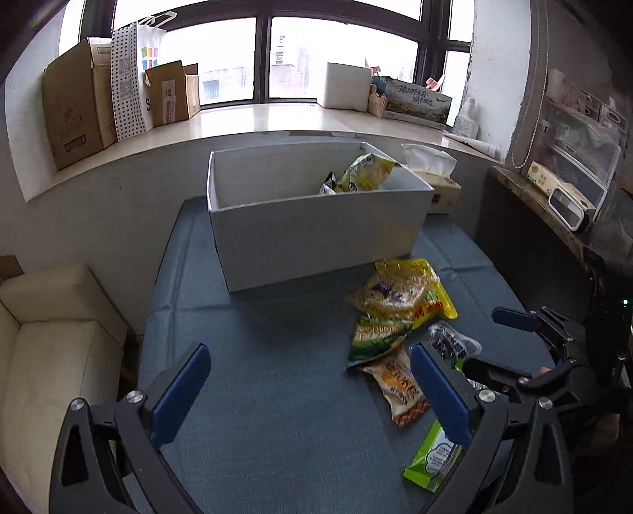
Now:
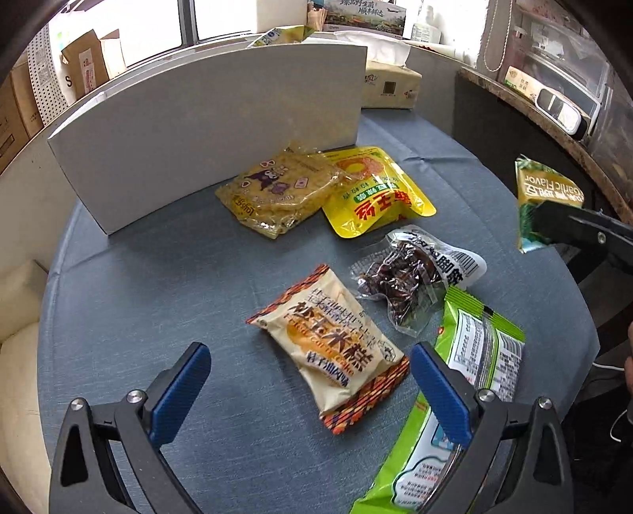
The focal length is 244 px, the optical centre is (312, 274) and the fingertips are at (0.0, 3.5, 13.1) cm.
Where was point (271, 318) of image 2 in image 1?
[374, 368]
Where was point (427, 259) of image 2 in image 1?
[449, 344]
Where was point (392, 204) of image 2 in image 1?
[433, 309]
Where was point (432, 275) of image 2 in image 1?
[450, 353]
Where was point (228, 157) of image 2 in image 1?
[336, 257]
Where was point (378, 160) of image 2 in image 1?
[427, 274]
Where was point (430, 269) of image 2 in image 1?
[449, 350]
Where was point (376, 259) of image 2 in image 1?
[422, 342]
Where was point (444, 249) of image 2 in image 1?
[459, 338]
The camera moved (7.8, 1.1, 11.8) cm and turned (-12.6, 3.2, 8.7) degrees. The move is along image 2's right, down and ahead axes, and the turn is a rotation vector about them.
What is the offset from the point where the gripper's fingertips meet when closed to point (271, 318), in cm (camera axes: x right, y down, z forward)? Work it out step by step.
Same point in image 1: (374, 368)
Lens distortion: too large to triangulate
Depth by eye ≈ 12.1 cm
Right of the camera = (x − centre x) × depth ÷ focal length = (271 − 312) × 12.1 ÷ 244 = -2.0 cm
Down from the camera = (y − centre y) × depth ÷ focal length = (318 − 274) × 12.1 ÷ 244 = 2.2 cm
From the fingertips = (right, down, depth) − fingertips = (-2.0, 2.2, 12.1) − (0.0, 3.5, 13.1) = (-2.0, -1.3, -1.0) cm
Between the fingers? maybe
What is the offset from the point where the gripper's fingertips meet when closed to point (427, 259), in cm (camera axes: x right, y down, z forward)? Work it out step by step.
Same point in image 1: (449, 344)
Lens distortion: too large to triangulate
Depth by eye ≈ 14.0 cm
Right of the camera ≈ 7.2 cm
Down from the camera ≈ -0.9 cm
From the fingertips = (right, down, depth) − fingertips = (7.2, -0.9, 14.0) − (0.0, 3.5, 13.1) = (7.2, -4.4, 0.9) cm
Between the fingers? no
